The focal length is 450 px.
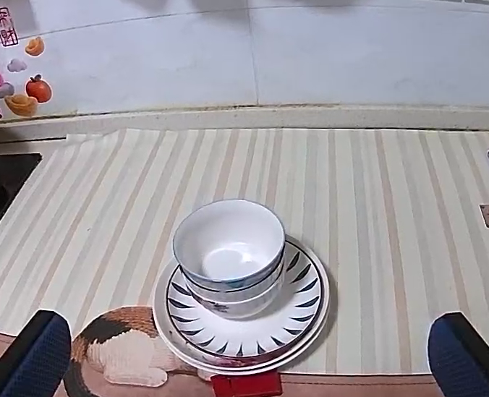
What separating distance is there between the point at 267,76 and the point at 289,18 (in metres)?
0.116

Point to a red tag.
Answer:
(248, 385)

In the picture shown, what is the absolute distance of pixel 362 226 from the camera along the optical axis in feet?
2.017

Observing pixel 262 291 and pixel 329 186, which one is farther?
pixel 329 186

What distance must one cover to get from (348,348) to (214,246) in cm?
19.2

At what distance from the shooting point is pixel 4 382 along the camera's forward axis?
0.262 feet

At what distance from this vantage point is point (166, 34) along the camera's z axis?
0.720m

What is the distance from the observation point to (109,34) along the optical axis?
728 millimetres

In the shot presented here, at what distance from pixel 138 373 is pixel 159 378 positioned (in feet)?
0.085

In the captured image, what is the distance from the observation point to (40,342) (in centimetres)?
9.6

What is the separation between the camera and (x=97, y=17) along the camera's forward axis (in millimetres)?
706

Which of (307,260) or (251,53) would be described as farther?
(251,53)

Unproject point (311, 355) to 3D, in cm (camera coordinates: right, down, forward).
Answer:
(7.5, 17.7, 47.9)

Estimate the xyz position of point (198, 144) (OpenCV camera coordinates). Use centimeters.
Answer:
(-8.3, -9.8, 80.4)

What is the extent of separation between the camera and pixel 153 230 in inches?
25.71

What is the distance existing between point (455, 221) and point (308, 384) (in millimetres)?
327

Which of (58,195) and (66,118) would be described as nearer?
(58,195)

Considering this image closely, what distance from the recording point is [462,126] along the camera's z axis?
29.71 inches
